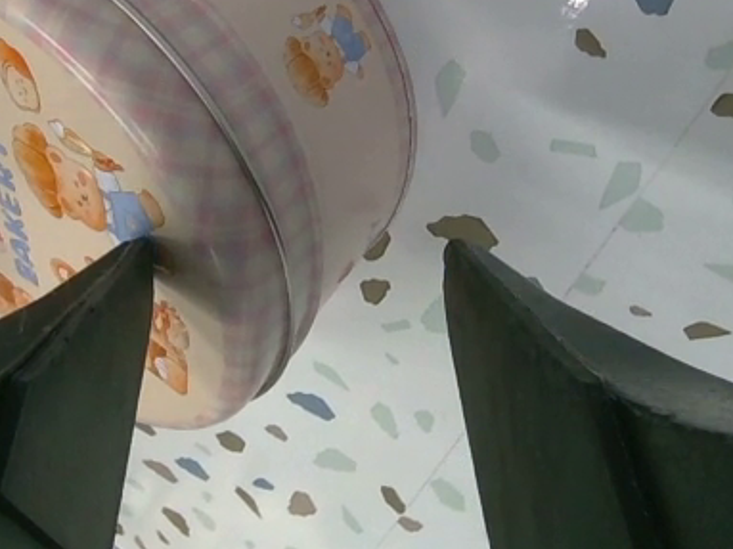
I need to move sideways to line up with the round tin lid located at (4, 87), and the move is 5.7 cm to the left.
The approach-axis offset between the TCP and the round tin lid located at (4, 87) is 2.3 cm.
